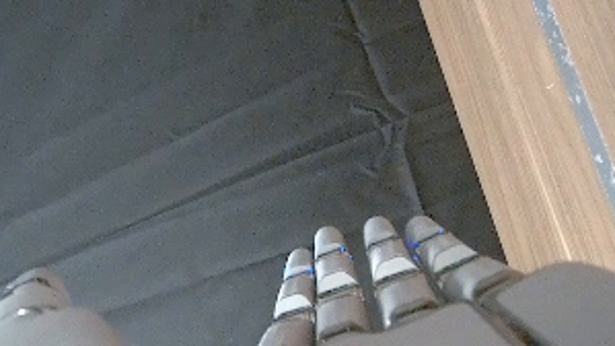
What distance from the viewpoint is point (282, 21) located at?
657mm

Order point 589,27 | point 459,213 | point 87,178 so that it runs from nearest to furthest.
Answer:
point 589,27 → point 459,213 → point 87,178

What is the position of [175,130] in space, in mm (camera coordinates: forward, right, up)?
(651, -191, 53)

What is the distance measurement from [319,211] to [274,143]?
0.11 meters

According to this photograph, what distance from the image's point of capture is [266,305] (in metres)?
0.58

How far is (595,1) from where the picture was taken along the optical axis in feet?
0.89

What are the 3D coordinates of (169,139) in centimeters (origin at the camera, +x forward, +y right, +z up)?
(65.0, -20.0, 4.3)

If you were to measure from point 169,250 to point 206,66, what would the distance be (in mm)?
246

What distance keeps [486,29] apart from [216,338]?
44.5 centimetres

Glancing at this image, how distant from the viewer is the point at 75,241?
64.2cm

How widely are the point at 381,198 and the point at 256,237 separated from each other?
0.17m

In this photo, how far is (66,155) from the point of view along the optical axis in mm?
675

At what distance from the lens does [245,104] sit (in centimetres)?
64.0

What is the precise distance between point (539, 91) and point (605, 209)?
9.4 centimetres

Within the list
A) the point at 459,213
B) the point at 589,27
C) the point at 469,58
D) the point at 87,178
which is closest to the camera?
the point at 589,27

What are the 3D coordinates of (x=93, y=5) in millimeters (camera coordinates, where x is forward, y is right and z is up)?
(723, -340, 240)

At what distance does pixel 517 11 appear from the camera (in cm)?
36.7

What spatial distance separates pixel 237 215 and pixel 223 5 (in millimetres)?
285

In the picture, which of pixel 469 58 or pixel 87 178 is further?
pixel 87 178

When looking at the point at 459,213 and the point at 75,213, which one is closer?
the point at 459,213

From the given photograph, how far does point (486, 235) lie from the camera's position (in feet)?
1.82

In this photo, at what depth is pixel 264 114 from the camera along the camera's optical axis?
632 mm
